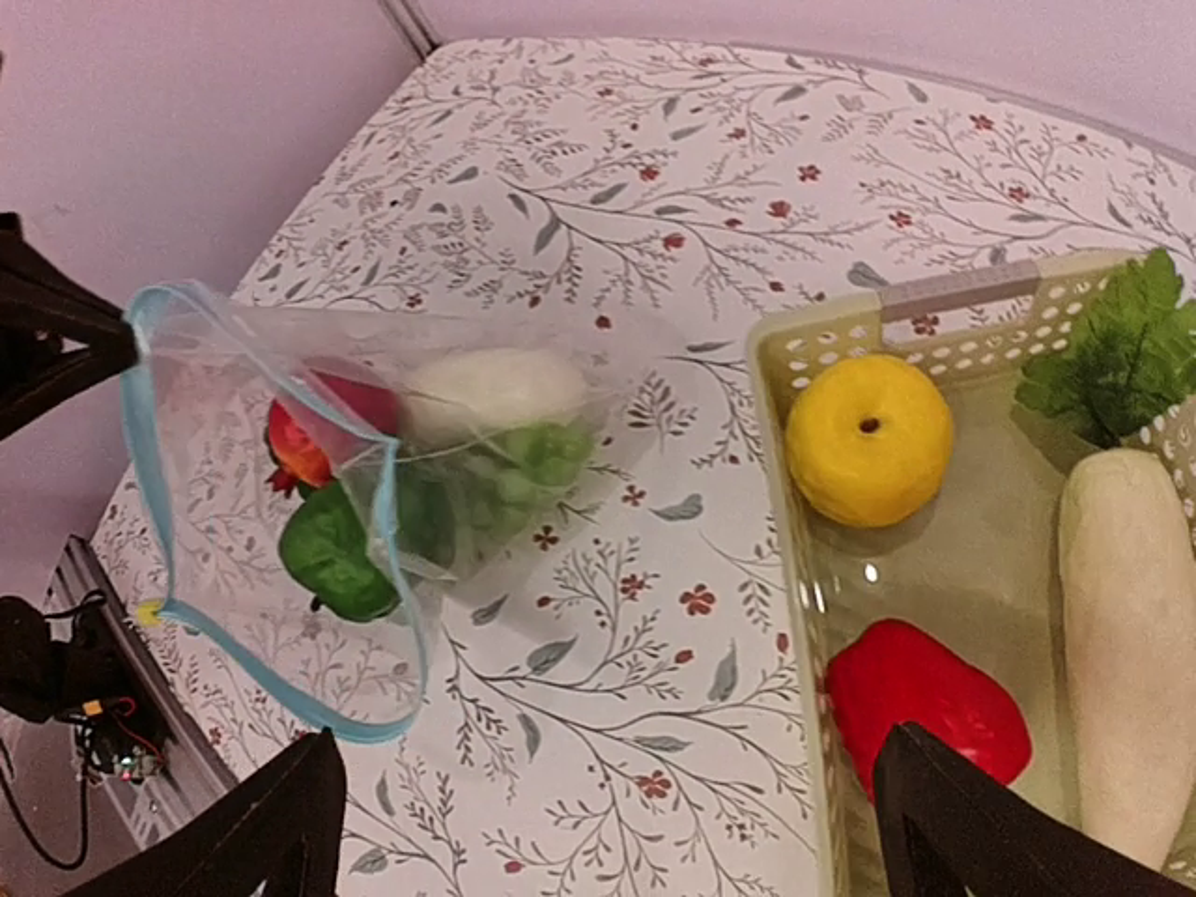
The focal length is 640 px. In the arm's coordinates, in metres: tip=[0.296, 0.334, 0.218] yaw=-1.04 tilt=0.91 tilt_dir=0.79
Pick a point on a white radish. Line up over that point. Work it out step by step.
White radish: at (1127, 569)
Where the gripper would land: (751, 727)
Error right in the picture ≈ 0.173 m
Error up in the picture ≈ 0.040 m
Picture right, in the arm's axes = (cos(yaw), sin(yaw)) = (cos(-1.04), sin(-1.04)) = (0.506, -0.862)
Picture up, in the arm's axes = (-sin(yaw), cos(yaw)) = (0.862, 0.506)
Move = error right × picture right + error up × picture up = 0.173 × (0.506, -0.862) + 0.040 × (0.862, 0.506) = (0.122, -0.129) m
New position = tip + move = (0.296, 0.334) + (0.122, -0.129) = (0.418, 0.205) m
Length of the move = √(0.122² + (-0.129)²) = 0.178 m
Lined up to begin with (within 0.02 m)? 0.178 ≥ 0.02, so no
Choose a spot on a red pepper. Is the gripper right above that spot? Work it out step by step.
Red pepper: at (894, 677)
Where the gripper would land: (751, 727)
Error right in the picture ≈ 0.063 m
Error up in the picture ≈ 0.015 m
Picture right, in the arm's axes = (cos(yaw), sin(yaw)) = (cos(-1.04), sin(-1.04)) = (0.506, -0.862)
Picture up, in the arm's axes = (-sin(yaw), cos(yaw)) = (0.862, 0.506)
Move = error right × picture right + error up × picture up = 0.063 × (0.506, -0.862) + 0.015 × (0.862, 0.506) = (0.045, -0.047) m
New position = tip + move = (0.296, 0.334) + (0.045, -0.047) = (0.341, 0.287) m
Length of the move = √(0.045² + (-0.047)²) = 0.065 m
Lined up (within 0.02 m)? 0.065 ≥ 0.02, so no
